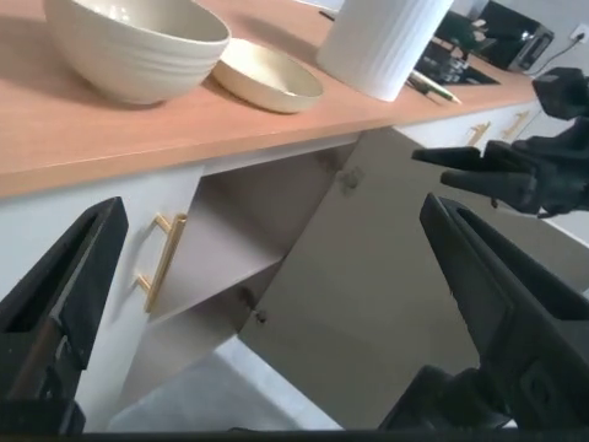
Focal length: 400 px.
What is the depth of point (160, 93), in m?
0.302
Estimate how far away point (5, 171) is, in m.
0.202
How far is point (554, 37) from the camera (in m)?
1.776
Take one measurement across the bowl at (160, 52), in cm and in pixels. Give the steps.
Actual span ≈ 11.4 cm
Edge pixels: (61, 52), (222, 52)
Apparent span = 222 - 61 = 161 px
